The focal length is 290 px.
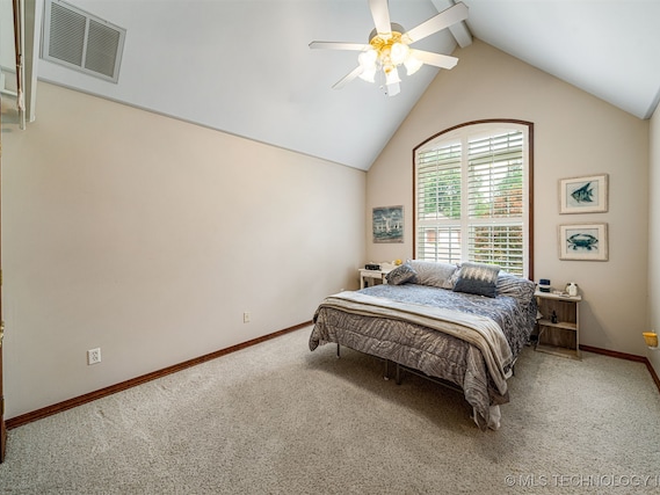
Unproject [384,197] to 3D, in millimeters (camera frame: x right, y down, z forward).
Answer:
(921, -825, 4716)

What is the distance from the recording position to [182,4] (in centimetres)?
217

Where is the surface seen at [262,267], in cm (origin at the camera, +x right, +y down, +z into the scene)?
(-80, 24, 353)

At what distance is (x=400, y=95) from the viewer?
3.91 metres

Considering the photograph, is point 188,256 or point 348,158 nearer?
point 188,256

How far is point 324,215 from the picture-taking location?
14.0 ft

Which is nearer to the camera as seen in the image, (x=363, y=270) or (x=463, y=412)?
(x=463, y=412)

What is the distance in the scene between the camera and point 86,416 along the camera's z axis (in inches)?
84.7

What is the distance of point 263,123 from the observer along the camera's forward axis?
3.28 metres

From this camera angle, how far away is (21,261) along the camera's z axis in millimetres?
2112

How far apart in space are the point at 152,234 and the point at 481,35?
4221 millimetres

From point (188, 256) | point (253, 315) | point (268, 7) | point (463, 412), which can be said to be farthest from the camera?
point (253, 315)

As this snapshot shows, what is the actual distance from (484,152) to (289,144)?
2.49 meters

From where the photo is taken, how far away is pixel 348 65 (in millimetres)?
3180

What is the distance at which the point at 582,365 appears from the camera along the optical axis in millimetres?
2627

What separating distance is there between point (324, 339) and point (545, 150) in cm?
322

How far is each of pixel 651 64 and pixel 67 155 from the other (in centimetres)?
421

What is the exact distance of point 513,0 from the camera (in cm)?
221

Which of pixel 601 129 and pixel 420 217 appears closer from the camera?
pixel 601 129

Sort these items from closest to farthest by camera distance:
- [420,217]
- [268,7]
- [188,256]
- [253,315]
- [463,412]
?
1. [463,412]
2. [268,7]
3. [188,256]
4. [253,315]
5. [420,217]

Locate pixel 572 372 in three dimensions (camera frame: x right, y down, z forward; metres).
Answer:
(2.23, 1.15, 2.51)

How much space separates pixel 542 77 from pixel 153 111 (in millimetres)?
4070

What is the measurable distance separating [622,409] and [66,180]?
4383 mm
